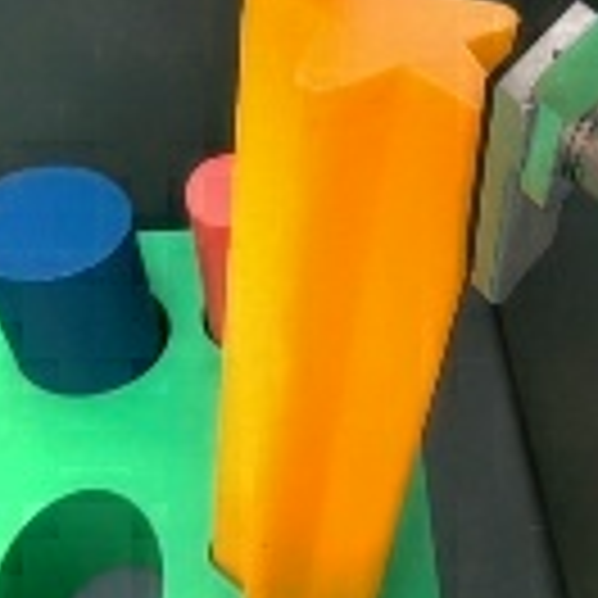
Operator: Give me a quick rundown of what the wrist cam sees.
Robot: A long orange-yellow star-shaped peg fills the middle of the view, standing over a green board with holes. A blue cylinder and a partly hidden pinkish-red peg sit in holes to its left, and a round hole at the lower left has no peg in it. A grey and green gripper part shows at the upper right against a dark background.
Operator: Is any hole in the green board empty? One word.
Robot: Yes
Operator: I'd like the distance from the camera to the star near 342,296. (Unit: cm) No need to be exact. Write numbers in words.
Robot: fourteen centimetres
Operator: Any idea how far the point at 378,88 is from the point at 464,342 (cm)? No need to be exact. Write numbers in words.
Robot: twenty-one centimetres
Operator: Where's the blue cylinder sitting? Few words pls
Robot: in a hole in the green board
